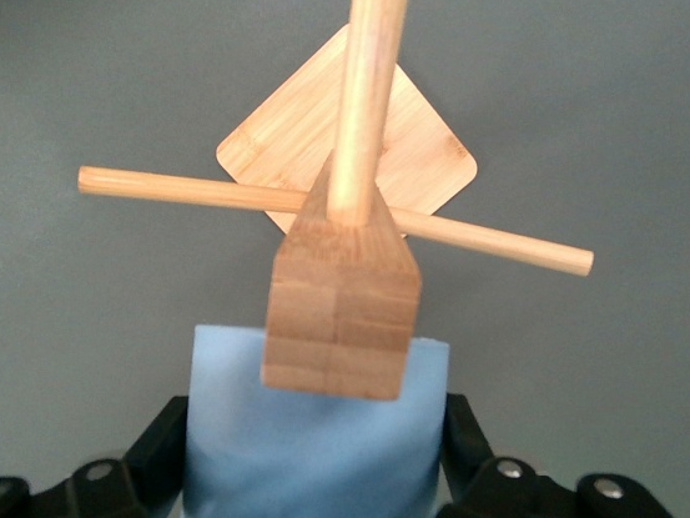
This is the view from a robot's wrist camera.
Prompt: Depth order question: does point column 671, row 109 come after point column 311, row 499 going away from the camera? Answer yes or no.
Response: Yes

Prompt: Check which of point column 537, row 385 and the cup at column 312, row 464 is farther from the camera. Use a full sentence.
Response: Of point column 537, row 385 and the cup at column 312, row 464, the one farther from the camera is point column 537, row 385.

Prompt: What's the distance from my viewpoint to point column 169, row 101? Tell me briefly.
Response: Point column 169, row 101 is at a depth of 39.9 cm.

